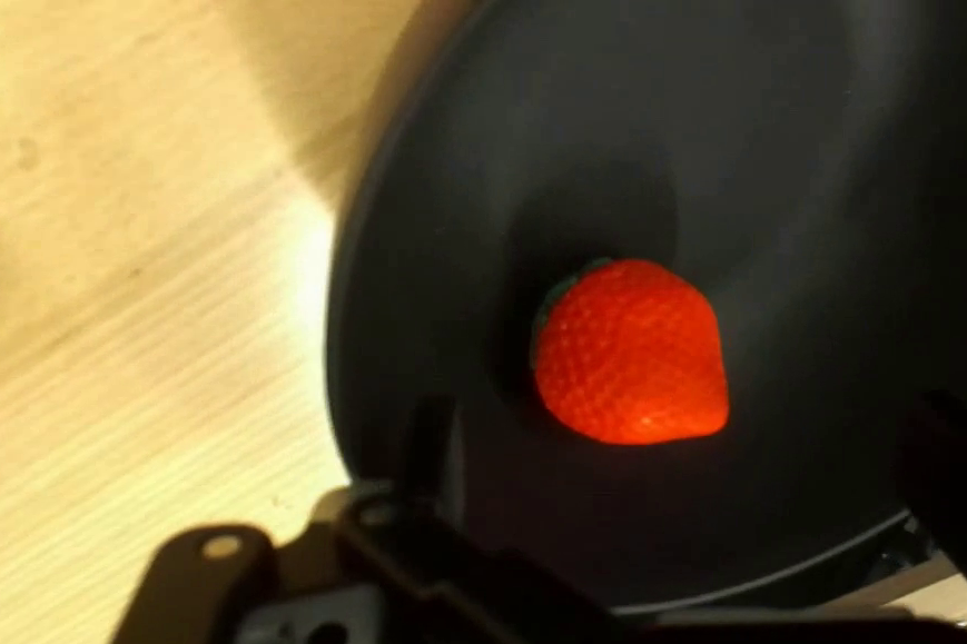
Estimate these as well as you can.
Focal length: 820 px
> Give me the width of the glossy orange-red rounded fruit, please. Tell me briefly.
Best guess: 1.7 inches.
